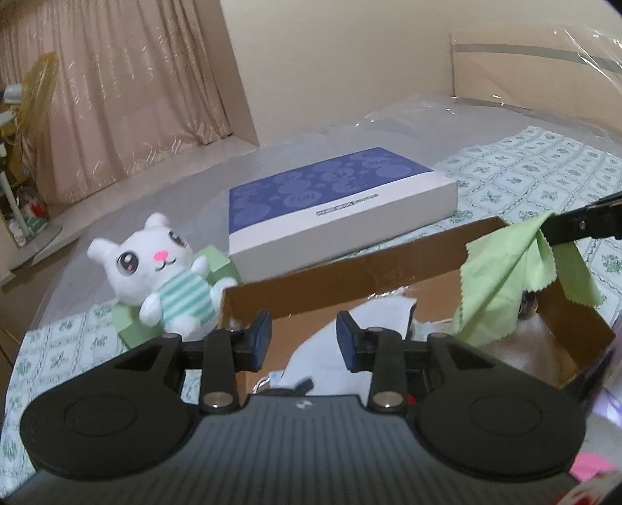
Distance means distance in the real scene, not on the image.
Question: The spot at (128, 258) from the spot at (277, 413), distance?
Answer: 303 millimeters.

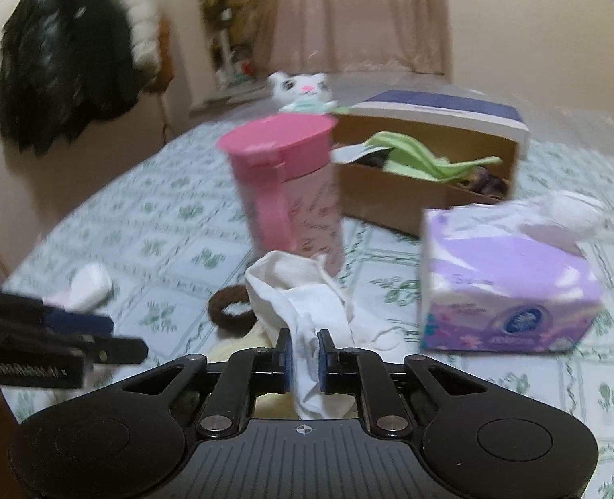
Question: The spot at (372, 11) from the spot at (225, 490), distance?
Answer: 2274 millimeters.

